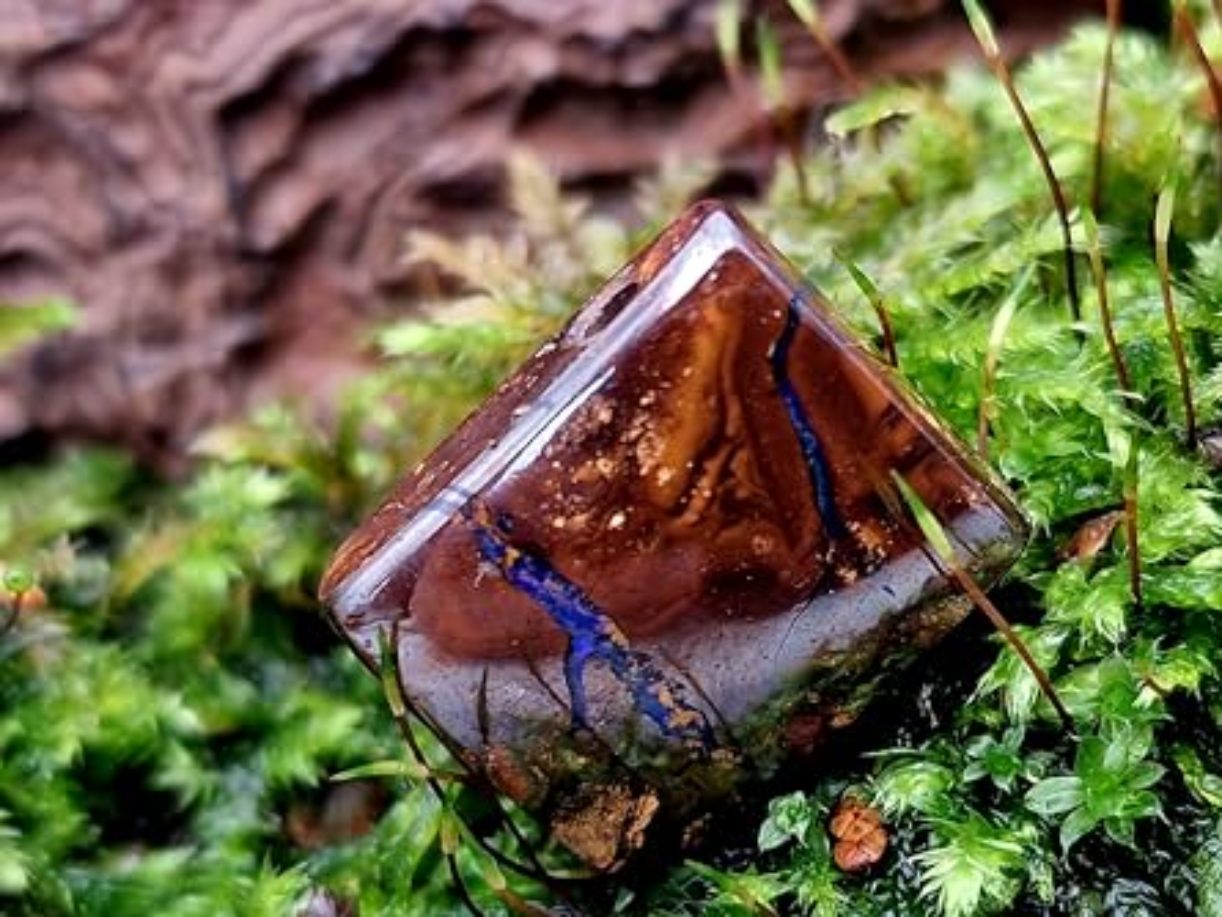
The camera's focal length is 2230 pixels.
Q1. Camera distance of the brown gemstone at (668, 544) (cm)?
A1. About 7cm.

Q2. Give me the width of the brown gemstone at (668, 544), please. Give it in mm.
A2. Around 17mm, I'd say.

